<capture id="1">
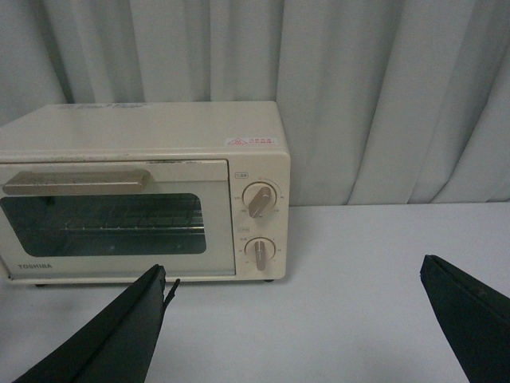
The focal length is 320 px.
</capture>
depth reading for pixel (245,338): 369 mm.
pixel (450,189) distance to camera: 582 mm.
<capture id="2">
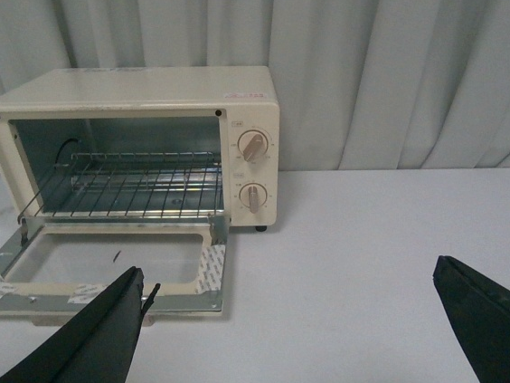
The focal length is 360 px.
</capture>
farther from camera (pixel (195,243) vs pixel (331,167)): Pixel (331,167).
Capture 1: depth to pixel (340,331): 375 mm.
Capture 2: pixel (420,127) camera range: 641 mm.
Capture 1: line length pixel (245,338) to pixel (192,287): 107 mm.
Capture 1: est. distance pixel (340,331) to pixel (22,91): 556 mm.
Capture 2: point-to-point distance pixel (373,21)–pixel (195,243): 418 mm.
